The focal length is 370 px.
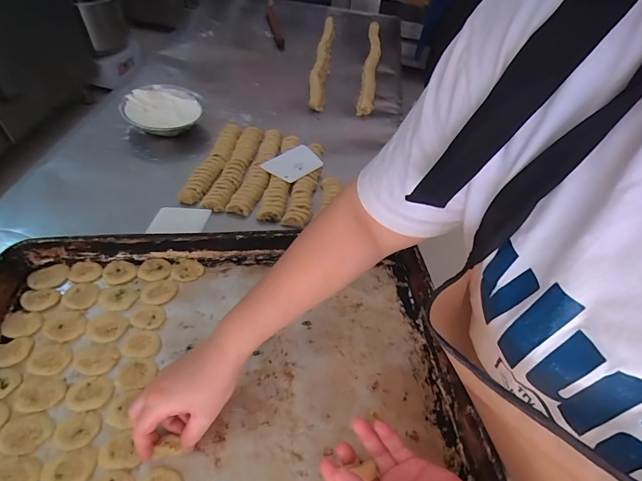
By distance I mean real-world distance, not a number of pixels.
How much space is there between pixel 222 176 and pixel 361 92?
0.561 metres

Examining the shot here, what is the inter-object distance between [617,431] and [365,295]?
37.8 cm

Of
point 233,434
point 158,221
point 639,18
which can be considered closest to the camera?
point 639,18

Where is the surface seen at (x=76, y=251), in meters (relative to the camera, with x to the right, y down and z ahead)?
(-0.365, 0.016, 0.557)

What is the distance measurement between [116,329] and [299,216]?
0.377 metres

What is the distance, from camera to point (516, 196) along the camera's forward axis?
0.232 metres

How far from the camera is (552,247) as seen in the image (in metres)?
0.216

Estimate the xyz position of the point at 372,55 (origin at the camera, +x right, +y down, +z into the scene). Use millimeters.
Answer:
(170, -606, 1205)

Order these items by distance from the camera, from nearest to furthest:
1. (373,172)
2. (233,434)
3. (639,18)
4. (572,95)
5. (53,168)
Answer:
(639,18), (572,95), (373,172), (233,434), (53,168)

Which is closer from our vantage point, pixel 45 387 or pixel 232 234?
pixel 45 387

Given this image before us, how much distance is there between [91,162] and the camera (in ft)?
2.684

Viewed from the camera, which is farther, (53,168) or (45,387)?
(53,168)

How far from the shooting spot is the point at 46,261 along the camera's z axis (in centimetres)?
55.7

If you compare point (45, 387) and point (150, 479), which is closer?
point (150, 479)

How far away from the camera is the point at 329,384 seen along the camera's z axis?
18.80 inches

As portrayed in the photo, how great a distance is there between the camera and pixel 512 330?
24.5 cm

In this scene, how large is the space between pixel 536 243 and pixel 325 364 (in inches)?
13.40

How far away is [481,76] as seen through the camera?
225 mm

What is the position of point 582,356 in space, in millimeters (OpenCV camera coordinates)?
(148, 66, 204)

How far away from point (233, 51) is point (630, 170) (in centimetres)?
134.4

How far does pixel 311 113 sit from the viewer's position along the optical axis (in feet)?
3.432

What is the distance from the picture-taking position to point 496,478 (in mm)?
385

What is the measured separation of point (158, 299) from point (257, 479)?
0.275 meters
